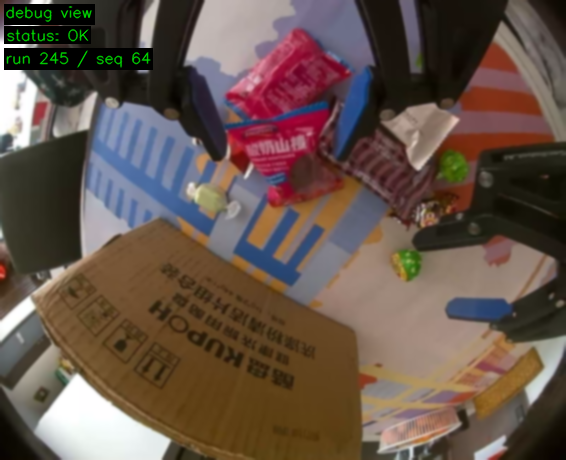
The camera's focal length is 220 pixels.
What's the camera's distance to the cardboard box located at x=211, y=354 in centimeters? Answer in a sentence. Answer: The distance from the camera to the cardboard box located at x=211, y=354 is 10.5 centimetres.
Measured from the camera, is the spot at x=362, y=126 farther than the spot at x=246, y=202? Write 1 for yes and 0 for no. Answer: 0
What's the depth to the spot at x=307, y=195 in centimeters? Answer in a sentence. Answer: The camera is separated from the spot at x=307, y=195 by 15.1 centimetres.
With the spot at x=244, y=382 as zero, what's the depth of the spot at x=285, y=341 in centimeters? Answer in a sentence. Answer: From the viewpoint, the spot at x=285, y=341 is farther than the spot at x=244, y=382 by approximately 4.4 centimetres.
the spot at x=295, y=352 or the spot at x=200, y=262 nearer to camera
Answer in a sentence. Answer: The nearer to the camera, of the spot at x=295, y=352 and the spot at x=200, y=262, is the spot at x=295, y=352.
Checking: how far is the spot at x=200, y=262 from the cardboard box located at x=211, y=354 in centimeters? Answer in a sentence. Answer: A straight line from the spot at x=200, y=262 to the cardboard box located at x=211, y=354 would be 8.1 centimetres long.
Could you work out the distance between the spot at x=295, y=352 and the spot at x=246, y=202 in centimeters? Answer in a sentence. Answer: The real-world distance between the spot at x=295, y=352 and the spot at x=246, y=202 is approximately 12.1 centimetres.
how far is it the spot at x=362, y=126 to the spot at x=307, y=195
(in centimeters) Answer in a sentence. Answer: The estimated distance from the spot at x=307, y=195 to the spot at x=362, y=126 is 7.4 centimetres.
